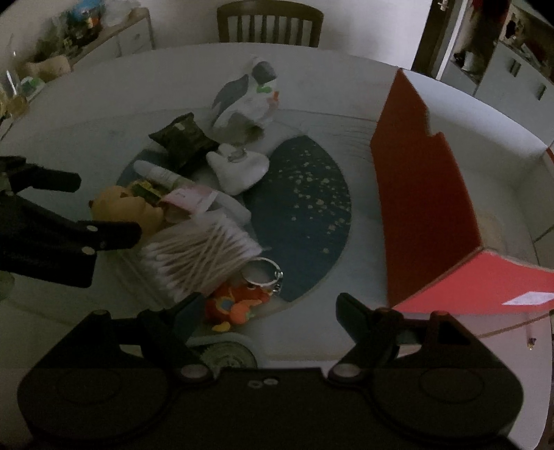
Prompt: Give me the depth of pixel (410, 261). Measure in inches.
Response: Maybe 6.2 in.

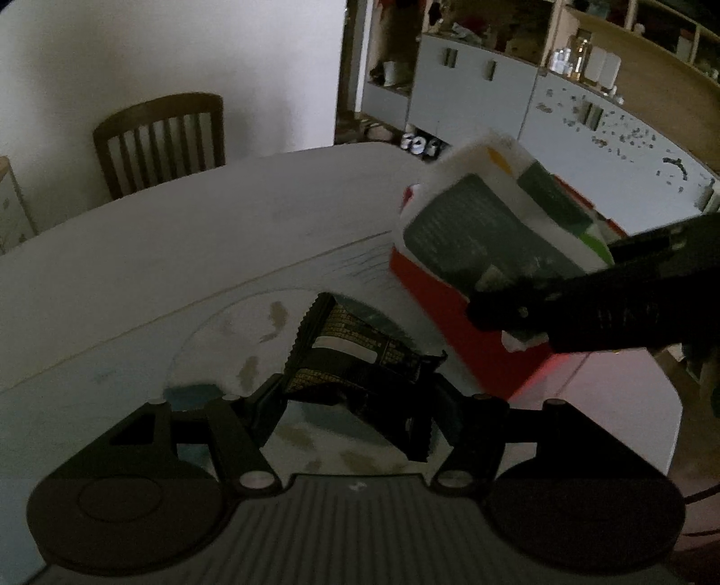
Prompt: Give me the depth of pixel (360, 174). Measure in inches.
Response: Maybe 20.9 in.

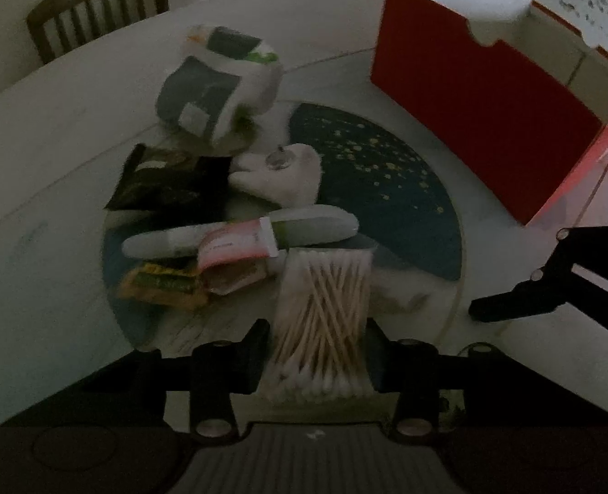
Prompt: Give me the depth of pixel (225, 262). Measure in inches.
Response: Maybe 6.5 in.

